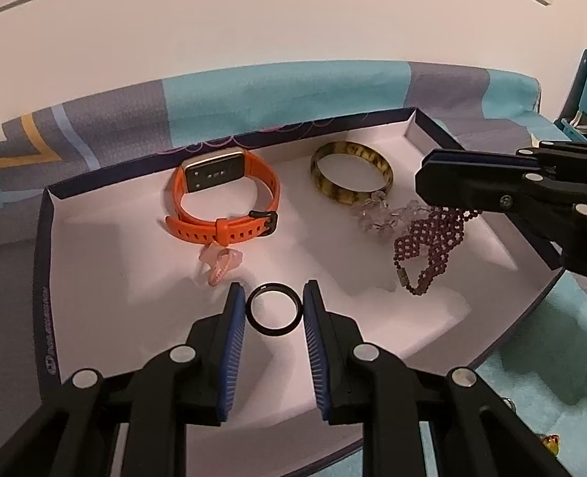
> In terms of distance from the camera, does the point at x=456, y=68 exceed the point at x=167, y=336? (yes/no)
Yes
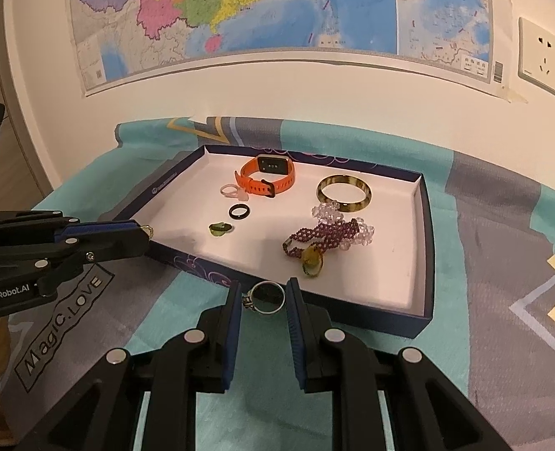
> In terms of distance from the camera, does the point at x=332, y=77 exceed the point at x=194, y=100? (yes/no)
No
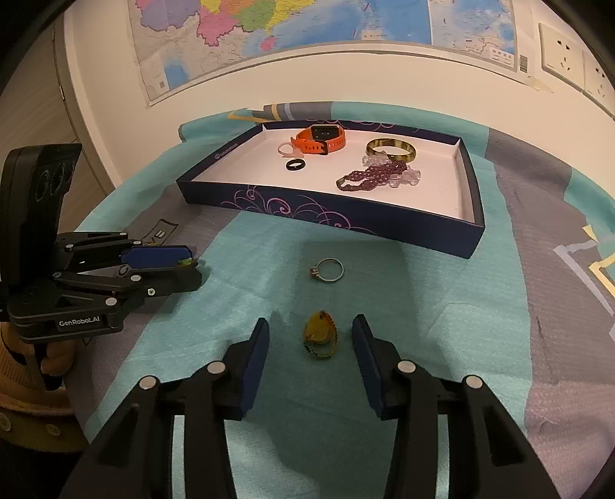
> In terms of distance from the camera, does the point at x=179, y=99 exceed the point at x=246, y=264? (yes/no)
Yes
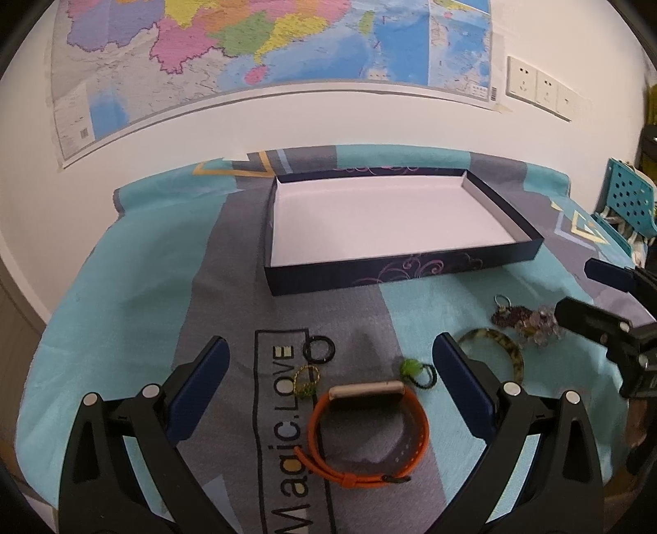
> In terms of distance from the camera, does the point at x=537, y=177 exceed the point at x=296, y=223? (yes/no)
Yes
